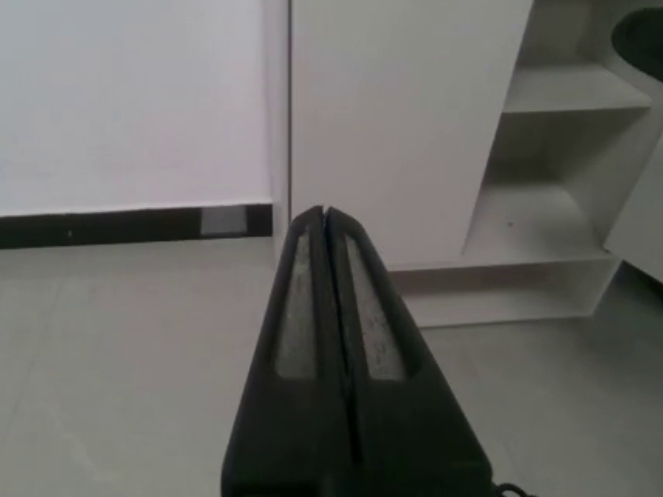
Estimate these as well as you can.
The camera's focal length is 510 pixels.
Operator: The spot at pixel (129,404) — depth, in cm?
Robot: 72.2 centimeters.
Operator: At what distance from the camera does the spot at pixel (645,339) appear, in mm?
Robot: 899 millimeters.
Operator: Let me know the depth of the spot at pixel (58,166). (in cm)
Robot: 86.9 centimeters.
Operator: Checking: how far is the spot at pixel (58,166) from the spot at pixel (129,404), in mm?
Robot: 452 millimeters.
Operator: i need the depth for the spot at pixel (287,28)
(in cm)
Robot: 51.9 centimeters.
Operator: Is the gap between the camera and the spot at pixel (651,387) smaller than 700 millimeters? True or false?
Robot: False.
